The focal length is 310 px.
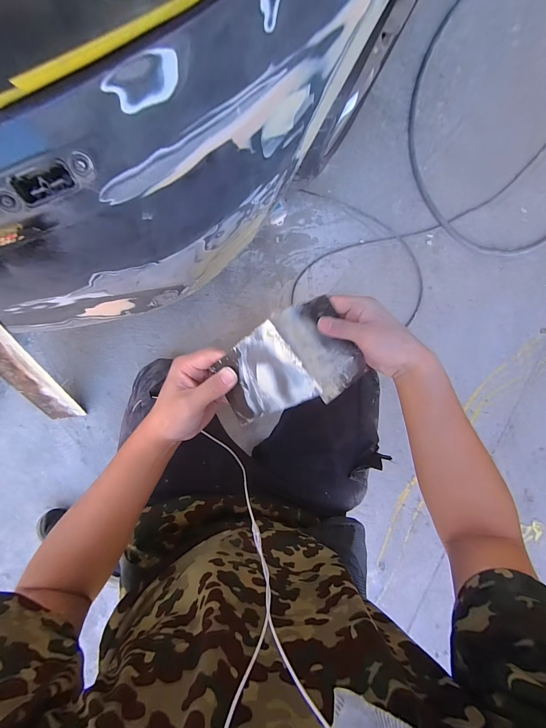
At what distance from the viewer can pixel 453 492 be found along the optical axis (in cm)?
34.6

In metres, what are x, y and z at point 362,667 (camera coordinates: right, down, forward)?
(0.068, 0.234, 0.227)

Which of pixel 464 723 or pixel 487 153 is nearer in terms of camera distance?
pixel 464 723

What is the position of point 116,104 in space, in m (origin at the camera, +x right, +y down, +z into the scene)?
(-0.122, -0.201, 0.244)

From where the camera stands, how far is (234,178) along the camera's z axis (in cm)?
35.9

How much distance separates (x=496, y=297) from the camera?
36.40 inches

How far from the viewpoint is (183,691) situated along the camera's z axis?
0.662 feet

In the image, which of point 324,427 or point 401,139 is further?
point 401,139

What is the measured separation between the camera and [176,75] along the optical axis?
24.9cm

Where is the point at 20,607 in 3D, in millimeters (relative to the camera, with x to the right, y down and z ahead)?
(-225, 218, 254)

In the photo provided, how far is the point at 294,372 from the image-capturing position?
261 millimetres

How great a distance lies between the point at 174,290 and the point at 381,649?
1.768ft

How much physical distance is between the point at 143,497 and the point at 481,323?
98.3cm

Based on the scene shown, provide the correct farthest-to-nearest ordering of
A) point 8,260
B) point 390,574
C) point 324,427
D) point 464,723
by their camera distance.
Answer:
point 390,574 → point 324,427 → point 8,260 → point 464,723

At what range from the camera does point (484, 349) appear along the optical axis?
0.913 meters

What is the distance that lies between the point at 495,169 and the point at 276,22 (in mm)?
999

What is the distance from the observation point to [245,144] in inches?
12.93

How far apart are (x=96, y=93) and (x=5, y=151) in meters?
0.085

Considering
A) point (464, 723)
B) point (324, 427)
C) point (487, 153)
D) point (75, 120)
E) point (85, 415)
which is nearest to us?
point (464, 723)

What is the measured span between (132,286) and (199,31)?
266 mm

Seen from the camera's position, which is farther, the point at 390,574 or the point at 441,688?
the point at 390,574

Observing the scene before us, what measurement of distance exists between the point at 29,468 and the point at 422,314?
112.5cm

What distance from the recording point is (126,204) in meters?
0.296
